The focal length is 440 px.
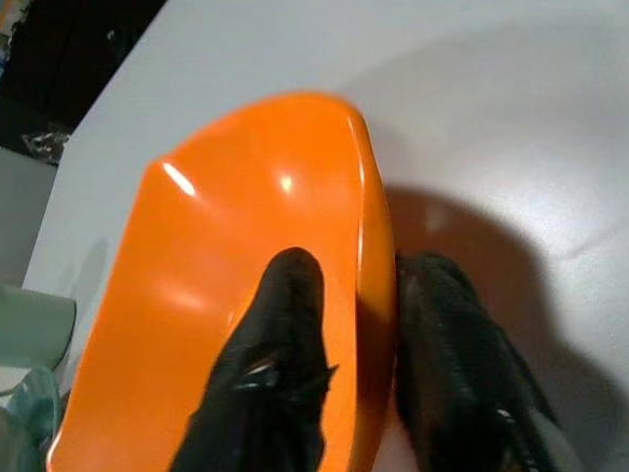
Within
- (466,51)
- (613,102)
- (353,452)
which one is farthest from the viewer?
(466,51)

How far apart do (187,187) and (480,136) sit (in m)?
0.141

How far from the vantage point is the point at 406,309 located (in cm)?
7.9

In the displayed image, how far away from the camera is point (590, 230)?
0.386ft

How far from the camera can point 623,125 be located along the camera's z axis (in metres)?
0.121

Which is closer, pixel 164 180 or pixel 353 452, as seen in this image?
pixel 353 452

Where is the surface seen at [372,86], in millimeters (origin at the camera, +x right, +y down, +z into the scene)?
(29, -73, 215)

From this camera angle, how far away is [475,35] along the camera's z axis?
174mm

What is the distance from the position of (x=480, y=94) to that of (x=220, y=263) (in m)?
0.144

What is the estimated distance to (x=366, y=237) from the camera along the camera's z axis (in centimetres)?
9.1

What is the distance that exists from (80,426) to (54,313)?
11.67 inches

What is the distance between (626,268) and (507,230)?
0.035 meters

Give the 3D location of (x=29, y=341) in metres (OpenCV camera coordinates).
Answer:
(-0.283, 0.105, 0.441)

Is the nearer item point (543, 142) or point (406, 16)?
point (543, 142)

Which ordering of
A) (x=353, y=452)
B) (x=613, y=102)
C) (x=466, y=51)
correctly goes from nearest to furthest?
(x=353, y=452) < (x=613, y=102) < (x=466, y=51)

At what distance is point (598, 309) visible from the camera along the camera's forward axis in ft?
0.362

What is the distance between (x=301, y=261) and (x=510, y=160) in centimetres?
9.2

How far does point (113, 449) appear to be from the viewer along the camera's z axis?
0.205 m

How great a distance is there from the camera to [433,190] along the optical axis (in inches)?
6.53

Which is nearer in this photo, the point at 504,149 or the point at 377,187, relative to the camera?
the point at 377,187

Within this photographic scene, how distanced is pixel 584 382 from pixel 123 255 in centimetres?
20.4

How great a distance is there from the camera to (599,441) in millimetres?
103

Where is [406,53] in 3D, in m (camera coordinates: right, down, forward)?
(0.043, -0.085, 0.204)
